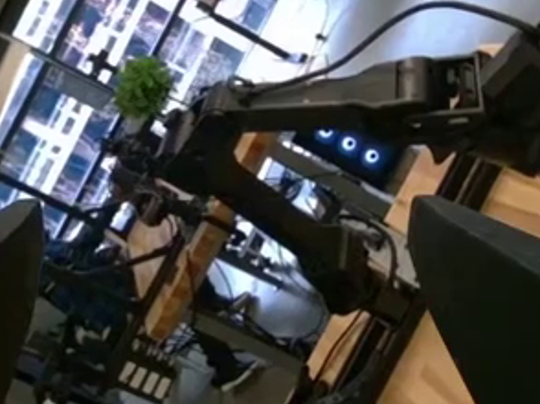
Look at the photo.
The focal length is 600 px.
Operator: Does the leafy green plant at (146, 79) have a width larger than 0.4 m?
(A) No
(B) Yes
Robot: (A) No
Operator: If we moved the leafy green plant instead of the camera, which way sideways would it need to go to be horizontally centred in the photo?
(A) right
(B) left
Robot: (A) right
